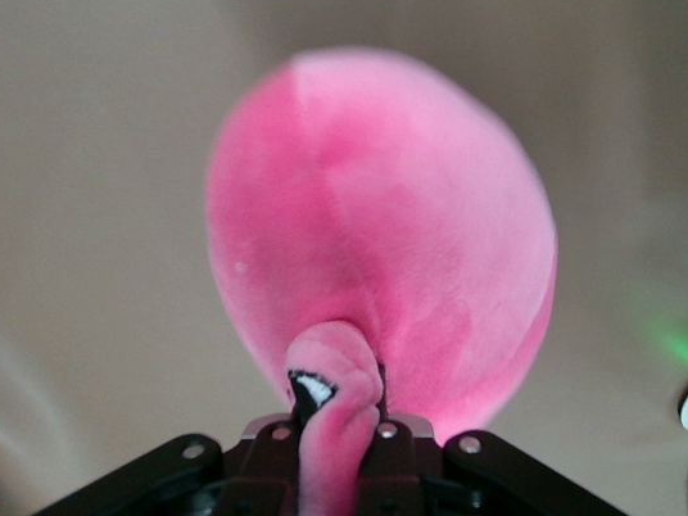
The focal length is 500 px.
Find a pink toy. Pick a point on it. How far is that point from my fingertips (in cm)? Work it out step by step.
Where the fingertips would meet: at (345, 390), depth: about 16.4 cm
Pink toy: at (381, 227), depth: about 16.9 cm
Forward = object depth - fingertip depth = 16.9 - 16.4 = 0.5 cm
Right of the fingertips: about 1.2 cm
Down from the fingertips: about -5.4 cm
Straight-line distance = sqrt(forward^2 + right^2 + down^2) = sqrt(0.5^2 + 1.2^2 + (-5.4)^2) = 5.6 cm
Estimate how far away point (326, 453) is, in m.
0.109
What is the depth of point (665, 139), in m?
0.614
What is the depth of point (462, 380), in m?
0.169
